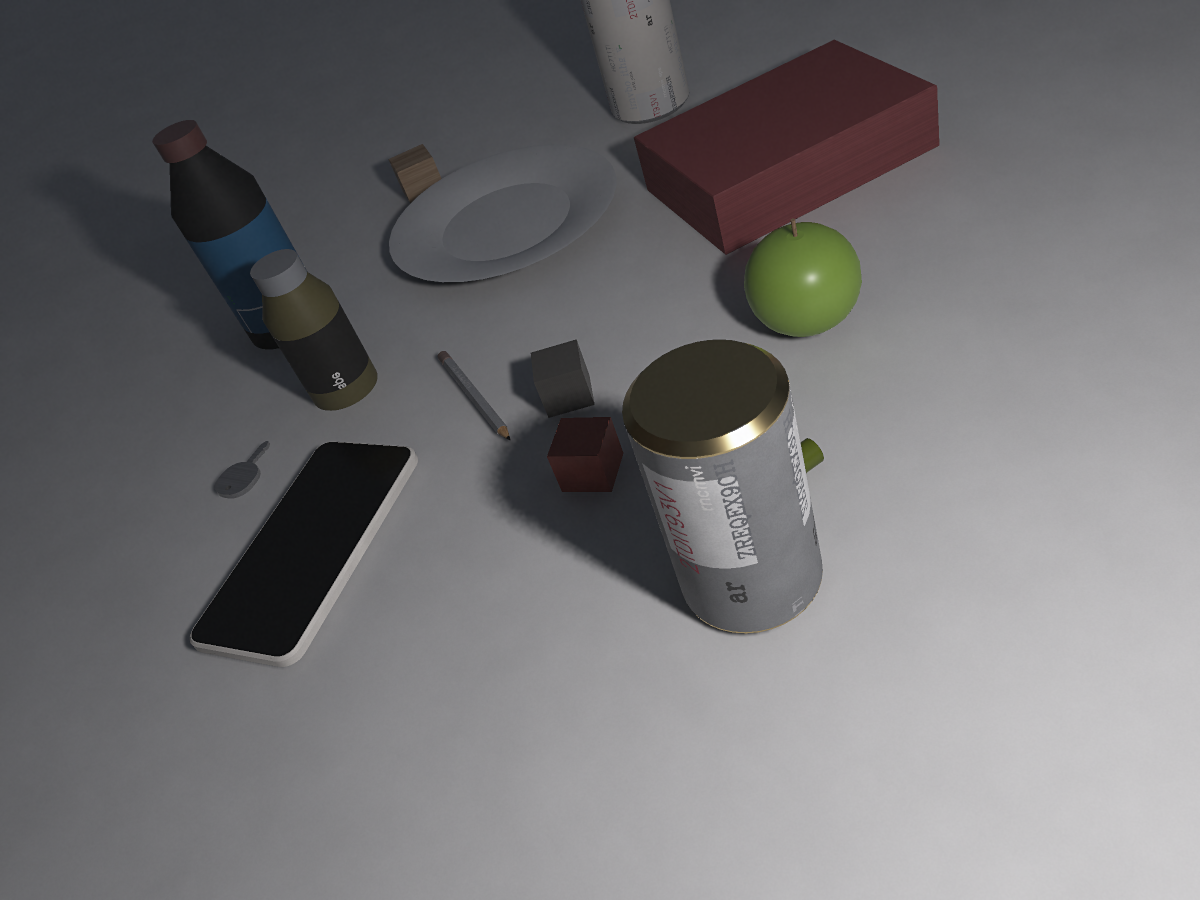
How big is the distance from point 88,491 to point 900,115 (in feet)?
1.92

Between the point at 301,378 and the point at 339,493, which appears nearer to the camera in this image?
the point at 339,493

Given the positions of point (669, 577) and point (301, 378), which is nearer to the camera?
point (669, 577)

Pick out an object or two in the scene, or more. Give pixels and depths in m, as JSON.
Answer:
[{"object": "phone", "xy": [304, 554], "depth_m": 0.557}]

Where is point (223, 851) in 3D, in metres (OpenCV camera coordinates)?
(-0.166, 0.177, 0.448)

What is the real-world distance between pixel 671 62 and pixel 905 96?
211 millimetres

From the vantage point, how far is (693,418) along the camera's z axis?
1.257 ft

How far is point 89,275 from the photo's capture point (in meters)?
0.90

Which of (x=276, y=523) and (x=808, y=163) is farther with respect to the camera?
(x=808, y=163)

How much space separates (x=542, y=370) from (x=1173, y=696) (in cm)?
34.8

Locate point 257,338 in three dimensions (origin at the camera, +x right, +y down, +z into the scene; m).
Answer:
(-0.245, -0.080, 0.727)

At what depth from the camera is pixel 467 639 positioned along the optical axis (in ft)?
1.63

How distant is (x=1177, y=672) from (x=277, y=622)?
1.352 feet

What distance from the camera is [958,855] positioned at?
0.37 meters

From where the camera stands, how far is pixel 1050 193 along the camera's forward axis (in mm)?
620

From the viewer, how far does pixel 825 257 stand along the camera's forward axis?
0.55 meters

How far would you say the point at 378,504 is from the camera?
57.0 cm

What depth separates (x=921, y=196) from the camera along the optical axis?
0.65m
